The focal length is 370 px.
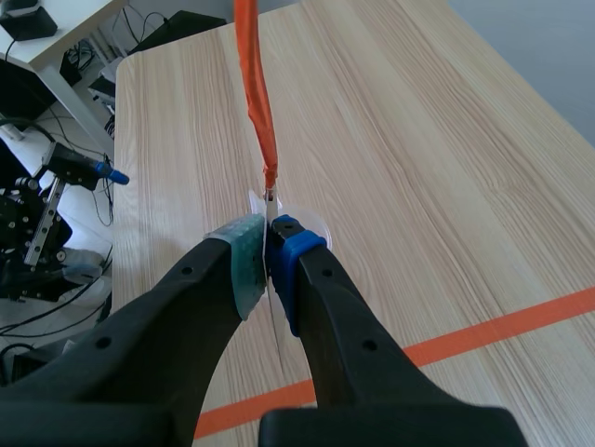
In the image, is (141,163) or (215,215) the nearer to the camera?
(215,215)

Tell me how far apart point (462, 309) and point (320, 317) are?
32.4 cm

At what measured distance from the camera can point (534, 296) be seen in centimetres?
35.2

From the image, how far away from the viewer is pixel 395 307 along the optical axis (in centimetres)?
37.1

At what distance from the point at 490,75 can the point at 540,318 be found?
0.358m

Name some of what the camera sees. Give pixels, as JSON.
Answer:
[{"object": "ribbon", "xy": [257, 92]}]

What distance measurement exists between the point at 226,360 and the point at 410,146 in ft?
1.130

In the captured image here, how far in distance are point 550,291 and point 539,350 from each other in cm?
6.1

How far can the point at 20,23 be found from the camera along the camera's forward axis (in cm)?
74.4

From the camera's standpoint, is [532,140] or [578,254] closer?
[578,254]

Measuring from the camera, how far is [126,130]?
596mm

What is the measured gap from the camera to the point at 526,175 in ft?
1.395

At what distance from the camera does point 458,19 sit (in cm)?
60.7

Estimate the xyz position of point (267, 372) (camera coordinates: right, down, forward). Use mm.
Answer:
(-36, 149, 359)

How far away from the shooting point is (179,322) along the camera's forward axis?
0.257 ft

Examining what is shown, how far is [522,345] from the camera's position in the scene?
1.087ft

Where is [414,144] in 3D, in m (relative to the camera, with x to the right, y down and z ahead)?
(0.146, -0.101, 0.480)

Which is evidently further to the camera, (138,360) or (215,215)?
(215,215)
